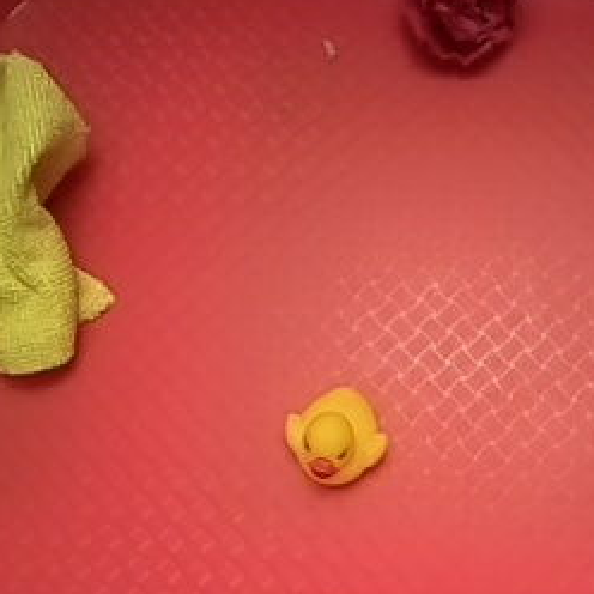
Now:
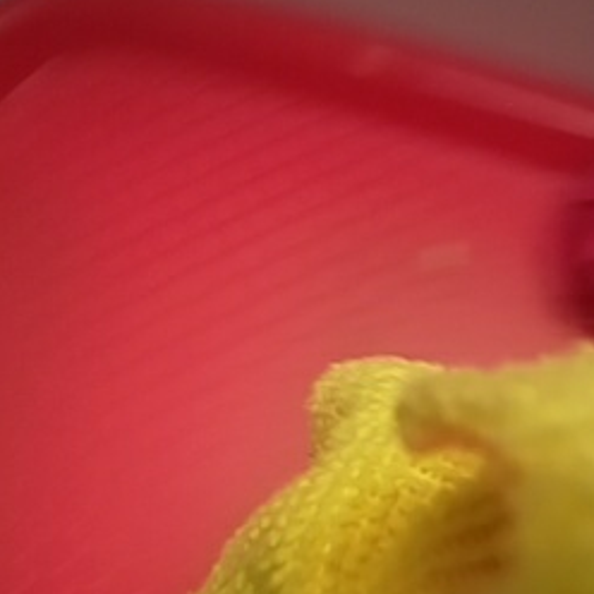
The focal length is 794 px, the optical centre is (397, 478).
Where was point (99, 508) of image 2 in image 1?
[134, 267]
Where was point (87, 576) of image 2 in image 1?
[138, 313]
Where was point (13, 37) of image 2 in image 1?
out of view
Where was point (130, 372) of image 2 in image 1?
[130, 172]
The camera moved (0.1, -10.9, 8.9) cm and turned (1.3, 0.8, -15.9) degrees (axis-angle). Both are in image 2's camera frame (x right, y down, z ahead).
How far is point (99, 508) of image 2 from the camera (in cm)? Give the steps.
Same point in image 1: (134, 267)
Lens distortion: small
With the camera's turn undone = (134, 267) rotated by (-1.3, -0.8, 15.9) degrees = (189, 220)
Disparity in y = 220 − 508 = -288 px
Pixels from centre = 220 − 478 = -258 px
Depth = (focal length × move down − pixels from centre × move ahead) / disparity = (794 × (-10.9) − (-258) × 8.9) / (-288) = (-8654.6 − (-2296.2)) / (-288) = -6358.4 / (-288) = 22.1 cm
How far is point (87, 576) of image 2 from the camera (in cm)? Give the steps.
Same point in image 1: (138, 313)
Lens distortion: small
With the camera's turn undone = (138, 313) rotated by (-1.3, -0.8, 15.9) degrees = (180, 265)
Disparity in y = 265 − 576 = -311 px
Pixels from centre = 265 − 478 = -213 px
Depth = (focal length × move down − pixels from centre × move ahead) / disparity = (794 × (-10.9) − (-213) × 8.9) / (-311) = (-8654.6 − (-1895.7)) / (-311) = -6758.9 / (-311) = 21.7 cm
